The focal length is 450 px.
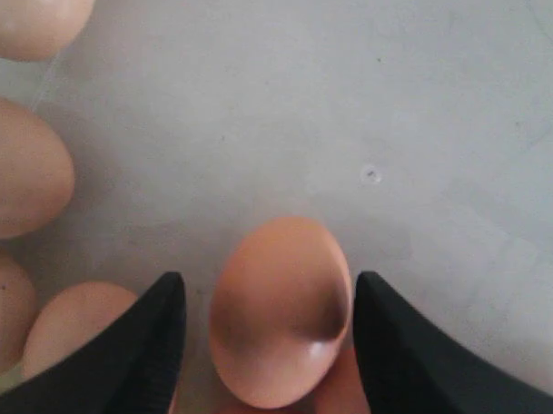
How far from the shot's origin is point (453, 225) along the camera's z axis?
164 millimetres

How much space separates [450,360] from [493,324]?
104 mm

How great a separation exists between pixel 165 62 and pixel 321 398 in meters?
0.120

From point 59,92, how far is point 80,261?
59 millimetres

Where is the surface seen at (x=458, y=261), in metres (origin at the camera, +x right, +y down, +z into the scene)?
(0.066, 0.020, 0.165)

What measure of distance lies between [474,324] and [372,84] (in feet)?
0.312

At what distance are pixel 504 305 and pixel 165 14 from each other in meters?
0.160

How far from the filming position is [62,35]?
122 millimetres

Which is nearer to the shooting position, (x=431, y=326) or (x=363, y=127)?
(x=431, y=326)

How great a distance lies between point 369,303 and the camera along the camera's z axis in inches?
4.24

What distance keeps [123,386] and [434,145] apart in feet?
0.428

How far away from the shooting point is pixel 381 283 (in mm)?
109

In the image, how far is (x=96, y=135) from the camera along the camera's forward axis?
0.156 m

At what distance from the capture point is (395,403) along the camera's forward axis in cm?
9.2

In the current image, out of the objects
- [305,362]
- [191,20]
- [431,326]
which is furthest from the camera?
[191,20]

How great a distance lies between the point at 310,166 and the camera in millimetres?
160

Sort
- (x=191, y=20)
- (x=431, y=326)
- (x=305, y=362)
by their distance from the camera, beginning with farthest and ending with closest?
(x=191, y=20) > (x=305, y=362) > (x=431, y=326)

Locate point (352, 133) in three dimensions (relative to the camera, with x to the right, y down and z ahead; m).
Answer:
(0.027, -0.026, 0.160)

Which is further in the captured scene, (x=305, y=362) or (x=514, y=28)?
(x=514, y=28)

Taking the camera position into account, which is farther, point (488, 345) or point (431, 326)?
point (488, 345)

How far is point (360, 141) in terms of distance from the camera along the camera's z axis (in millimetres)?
160

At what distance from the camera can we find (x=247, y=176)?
0.526 feet

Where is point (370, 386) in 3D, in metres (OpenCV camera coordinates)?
(0.022, 0.042, 0.109)
